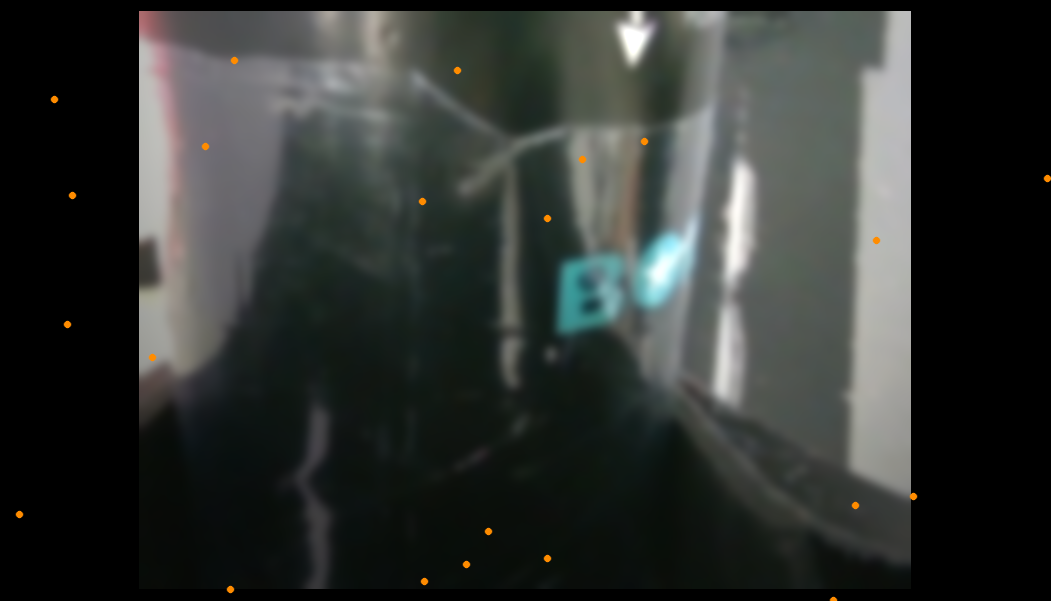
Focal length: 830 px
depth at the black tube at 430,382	8 centimetres
